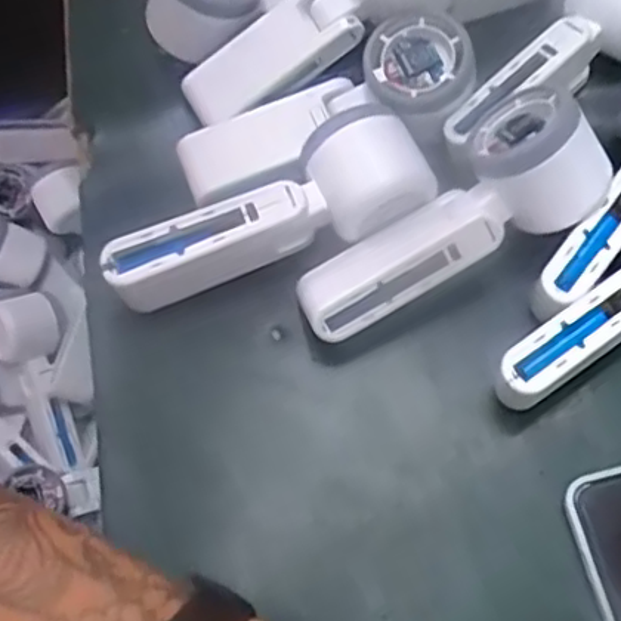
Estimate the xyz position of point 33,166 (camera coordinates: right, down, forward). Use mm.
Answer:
(-259, -137, 792)

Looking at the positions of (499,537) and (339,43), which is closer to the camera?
(499,537)

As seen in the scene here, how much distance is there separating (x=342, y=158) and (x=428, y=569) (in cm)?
19.7

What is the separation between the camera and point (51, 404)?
75.8cm

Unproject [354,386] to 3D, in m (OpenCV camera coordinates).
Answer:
(0.022, 0.038, 0.418)

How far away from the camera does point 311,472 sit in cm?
40.4

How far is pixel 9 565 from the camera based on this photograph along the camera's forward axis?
316mm

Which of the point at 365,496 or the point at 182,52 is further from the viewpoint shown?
the point at 182,52

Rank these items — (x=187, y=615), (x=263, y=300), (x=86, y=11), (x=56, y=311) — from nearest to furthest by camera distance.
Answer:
1. (x=187, y=615)
2. (x=263, y=300)
3. (x=86, y=11)
4. (x=56, y=311)

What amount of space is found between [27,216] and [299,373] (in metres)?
0.50

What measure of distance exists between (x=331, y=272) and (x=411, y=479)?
0.11 metres

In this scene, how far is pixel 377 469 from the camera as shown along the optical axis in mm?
402

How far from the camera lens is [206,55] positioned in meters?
0.46

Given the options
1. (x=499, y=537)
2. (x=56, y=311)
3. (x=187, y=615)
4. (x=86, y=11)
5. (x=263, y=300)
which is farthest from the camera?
(x=56, y=311)

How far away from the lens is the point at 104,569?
1.067ft

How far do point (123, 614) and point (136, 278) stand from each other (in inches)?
6.11

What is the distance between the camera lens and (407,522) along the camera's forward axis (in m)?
0.39

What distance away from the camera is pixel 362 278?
390mm

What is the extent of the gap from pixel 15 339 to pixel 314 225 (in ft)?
1.44

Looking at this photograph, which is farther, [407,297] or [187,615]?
[407,297]

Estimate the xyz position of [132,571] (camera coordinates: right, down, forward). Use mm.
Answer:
(-66, 98, 326)

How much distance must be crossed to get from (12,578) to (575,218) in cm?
28.4

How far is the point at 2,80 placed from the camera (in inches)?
30.33
